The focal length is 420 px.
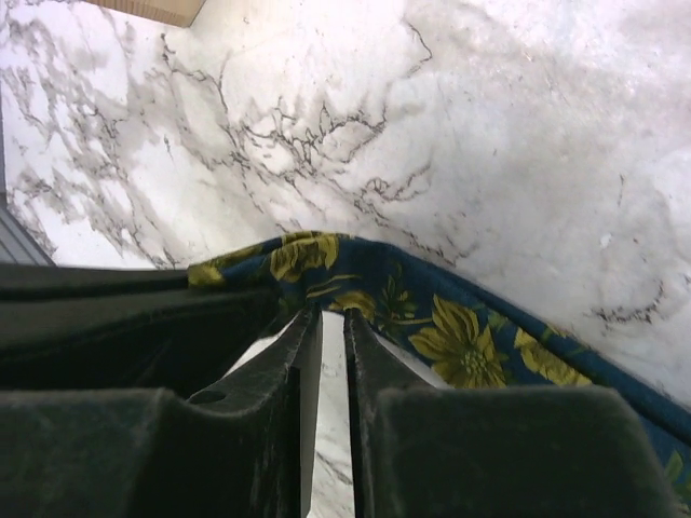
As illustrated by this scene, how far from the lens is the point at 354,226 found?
17.0cm

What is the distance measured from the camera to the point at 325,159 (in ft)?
0.566

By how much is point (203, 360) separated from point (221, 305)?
0.017 meters

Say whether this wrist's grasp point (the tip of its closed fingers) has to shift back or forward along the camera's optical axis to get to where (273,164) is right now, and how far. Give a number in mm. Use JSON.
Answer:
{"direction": "forward", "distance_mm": 41}

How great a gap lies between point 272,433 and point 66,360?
0.170ft

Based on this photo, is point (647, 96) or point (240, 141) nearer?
point (647, 96)

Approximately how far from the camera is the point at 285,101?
179 millimetres

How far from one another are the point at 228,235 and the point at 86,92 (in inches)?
6.52

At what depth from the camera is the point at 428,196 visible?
0.488 feet

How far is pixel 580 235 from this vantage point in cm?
12.2

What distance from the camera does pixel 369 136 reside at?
0.158m

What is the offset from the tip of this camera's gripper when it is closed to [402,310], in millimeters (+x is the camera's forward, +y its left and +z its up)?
(-1, -24, 3)

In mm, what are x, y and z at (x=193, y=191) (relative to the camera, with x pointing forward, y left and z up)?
(231, 85, 39)

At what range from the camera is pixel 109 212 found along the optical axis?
11.63 inches

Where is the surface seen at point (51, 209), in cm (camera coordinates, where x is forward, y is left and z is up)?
(35.9, 25.6, 4.5)

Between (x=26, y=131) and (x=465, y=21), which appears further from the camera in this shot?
(x=26, y=131)

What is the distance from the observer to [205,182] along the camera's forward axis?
0.731ft

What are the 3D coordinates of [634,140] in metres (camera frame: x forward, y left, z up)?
(0.110, -0.075, 0.032)

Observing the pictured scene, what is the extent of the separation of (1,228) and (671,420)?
574 millimetres

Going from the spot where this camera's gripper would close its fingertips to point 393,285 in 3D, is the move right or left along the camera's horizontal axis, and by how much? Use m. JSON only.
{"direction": "right", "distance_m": 0.021}

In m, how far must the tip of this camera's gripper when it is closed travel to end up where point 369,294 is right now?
0.016

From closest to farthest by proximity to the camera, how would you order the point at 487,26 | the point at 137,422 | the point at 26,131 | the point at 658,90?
the point at 137,422 < the point at 658,90 < the point at 487,26 < the point at 26,131

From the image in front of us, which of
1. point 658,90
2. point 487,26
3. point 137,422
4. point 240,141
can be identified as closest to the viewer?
point 137,422

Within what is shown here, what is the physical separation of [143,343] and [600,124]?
0.132 m

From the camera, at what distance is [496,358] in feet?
0.435

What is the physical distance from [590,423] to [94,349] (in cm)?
9.6

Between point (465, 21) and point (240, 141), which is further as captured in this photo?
point (240, 141)
